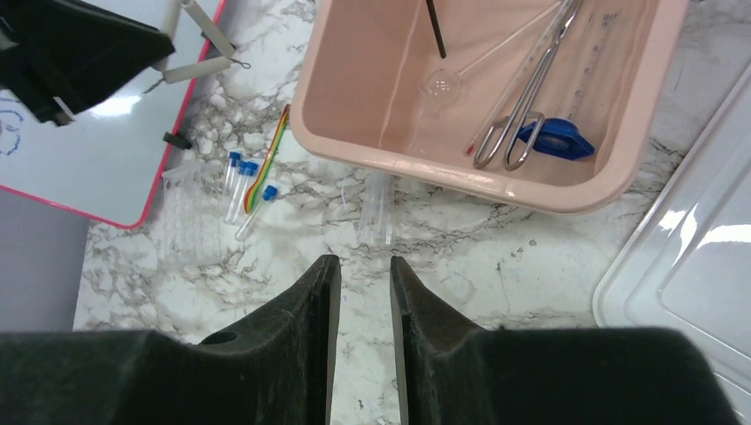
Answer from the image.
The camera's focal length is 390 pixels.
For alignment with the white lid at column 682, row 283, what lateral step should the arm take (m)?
From here, 0.216m to the right.
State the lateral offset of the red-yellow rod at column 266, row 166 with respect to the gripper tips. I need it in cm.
Estimate: 13.2cm to the left.
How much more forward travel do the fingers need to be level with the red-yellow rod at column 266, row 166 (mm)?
270mm more.
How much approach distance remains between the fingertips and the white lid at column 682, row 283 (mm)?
That'd be 50mm.
